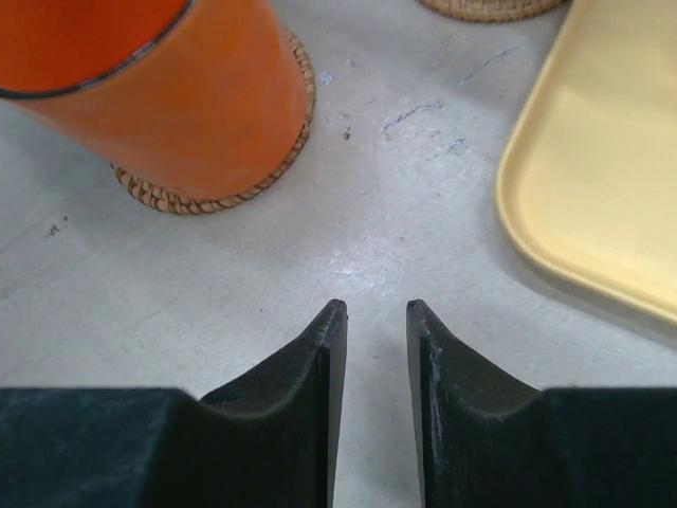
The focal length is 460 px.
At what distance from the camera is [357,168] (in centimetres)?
19.9

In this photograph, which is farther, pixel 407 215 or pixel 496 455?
pixel 407 215

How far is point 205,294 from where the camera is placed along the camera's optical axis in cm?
20.4

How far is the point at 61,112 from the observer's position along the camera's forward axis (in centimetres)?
13.5

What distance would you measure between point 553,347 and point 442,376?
0.313 ft

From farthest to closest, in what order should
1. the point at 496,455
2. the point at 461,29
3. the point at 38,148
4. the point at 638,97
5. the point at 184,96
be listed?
the point at 38,148
the point at 461,29
the point at 638,97
the point at 184,96
the point at 496,455

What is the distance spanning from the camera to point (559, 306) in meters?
0.161

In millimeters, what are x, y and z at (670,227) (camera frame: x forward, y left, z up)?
(155, -120, 10)

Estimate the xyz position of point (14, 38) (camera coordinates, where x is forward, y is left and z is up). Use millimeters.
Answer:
(168, 110, 73)

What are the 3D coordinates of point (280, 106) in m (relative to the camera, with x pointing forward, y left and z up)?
(0.183, 0.022, 0.057)

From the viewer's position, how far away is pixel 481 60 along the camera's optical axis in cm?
19.5

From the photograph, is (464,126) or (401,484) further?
(464,126)

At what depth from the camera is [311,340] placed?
104 mm

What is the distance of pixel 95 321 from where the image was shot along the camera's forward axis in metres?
0.217

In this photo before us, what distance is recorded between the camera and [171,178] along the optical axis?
18.3 cm

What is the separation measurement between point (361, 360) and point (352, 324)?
14 mm

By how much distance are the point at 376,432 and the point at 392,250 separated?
0.070m

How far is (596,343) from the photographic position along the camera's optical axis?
15.4cm

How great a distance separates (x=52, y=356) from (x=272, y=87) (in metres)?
0.157

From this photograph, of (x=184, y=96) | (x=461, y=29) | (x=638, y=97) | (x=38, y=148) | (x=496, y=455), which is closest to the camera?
(x=496, y=455)

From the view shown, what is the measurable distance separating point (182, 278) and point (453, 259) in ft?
0.388

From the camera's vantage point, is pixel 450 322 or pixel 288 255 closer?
pixel 450 322

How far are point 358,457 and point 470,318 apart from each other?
2.61 inches
